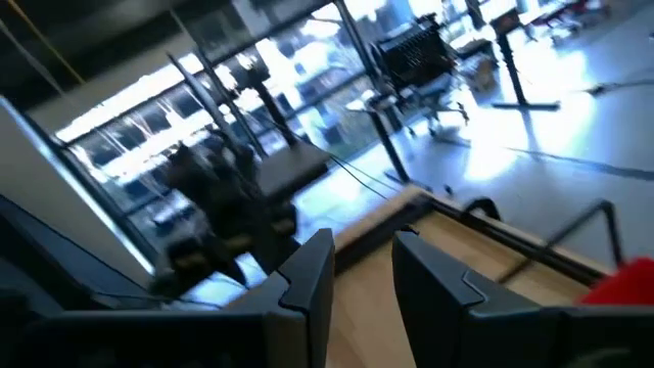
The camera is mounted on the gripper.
estimated 3D distance, pixel x=531, y=116 to pixel x=334, y=119 ... 2.1 m
foreground pick, pixel x=633, y=46 vs pixel x=504, y=195 ... Pixel x=504, y=195
depth diff pixel x=531, y=116 - pixel x=487, y=191 ... 0.7 m
